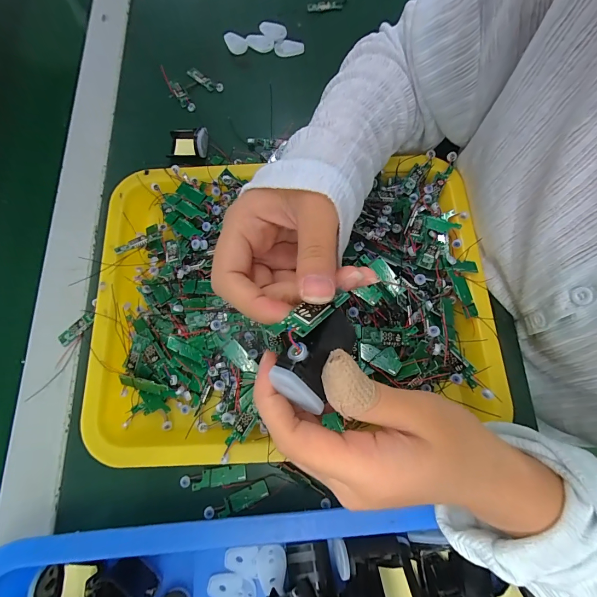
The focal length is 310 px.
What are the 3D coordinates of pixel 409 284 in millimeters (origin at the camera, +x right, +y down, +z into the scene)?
(85, -10, 248)

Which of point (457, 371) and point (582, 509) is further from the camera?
point (457, 371)

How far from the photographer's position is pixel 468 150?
279 mm

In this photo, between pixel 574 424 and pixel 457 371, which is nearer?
pixel 457 371

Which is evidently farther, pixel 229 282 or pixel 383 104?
pixel 383 104

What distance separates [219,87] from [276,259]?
1.014 feet

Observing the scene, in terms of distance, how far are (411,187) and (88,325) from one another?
323 mm

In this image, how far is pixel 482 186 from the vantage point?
0.842ft

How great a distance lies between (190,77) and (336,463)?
439 millimetres

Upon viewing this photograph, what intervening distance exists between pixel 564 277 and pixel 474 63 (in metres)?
0.159

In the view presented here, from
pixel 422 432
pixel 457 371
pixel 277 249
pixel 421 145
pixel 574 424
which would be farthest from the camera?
pixel 421 145

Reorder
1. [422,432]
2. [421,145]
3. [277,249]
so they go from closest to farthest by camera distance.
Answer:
[422,432]
[277,249]
[421,145]

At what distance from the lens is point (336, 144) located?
0.160m

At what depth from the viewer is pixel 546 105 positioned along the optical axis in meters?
0.200

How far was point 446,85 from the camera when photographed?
241 millimetres

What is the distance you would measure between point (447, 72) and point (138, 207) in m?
0.286

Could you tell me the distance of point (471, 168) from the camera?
273 mm

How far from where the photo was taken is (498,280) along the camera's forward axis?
11.27 inches

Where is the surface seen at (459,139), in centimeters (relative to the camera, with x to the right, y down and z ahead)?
(14.3, -14.2, 28.8)

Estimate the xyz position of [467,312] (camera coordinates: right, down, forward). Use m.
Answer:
(0.137, 0.012, 0.262)

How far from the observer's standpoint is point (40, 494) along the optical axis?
0.807ft

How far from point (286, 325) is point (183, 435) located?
183 millimetres

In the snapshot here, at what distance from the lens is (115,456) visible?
230 mm
